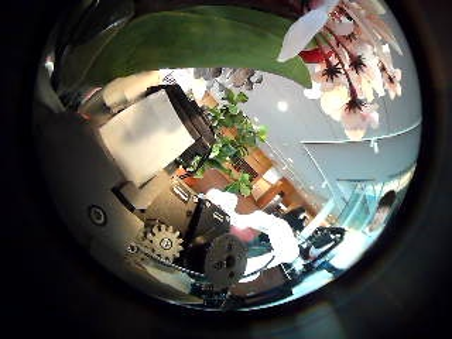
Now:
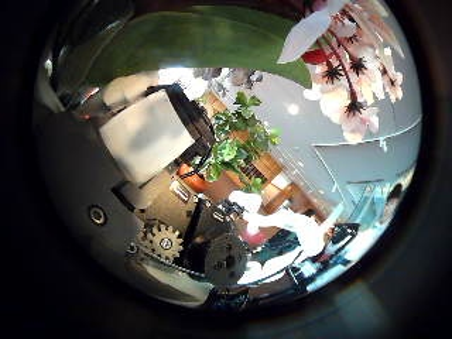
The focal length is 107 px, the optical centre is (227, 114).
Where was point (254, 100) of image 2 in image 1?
[242, 97]
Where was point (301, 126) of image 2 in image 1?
[290, 123]
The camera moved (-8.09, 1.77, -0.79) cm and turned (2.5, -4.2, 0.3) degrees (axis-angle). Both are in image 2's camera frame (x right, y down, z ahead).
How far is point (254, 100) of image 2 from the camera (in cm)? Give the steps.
Same point in image 1: (242, 97)
Lens distortion: small
Corrected for the turn = (242, 97) rotated by (-2.5, 4.2, -0.3) degrees = (250, 101)
Parallax in x = 250 - 254 = -4 px, too small to triangulate
Depth ~ 165.2 cm
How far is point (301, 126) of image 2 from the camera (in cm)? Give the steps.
Same point in image 1: (290, 123)
Lens distortion: too large to triangulate
Depth ~ 231.9 cm
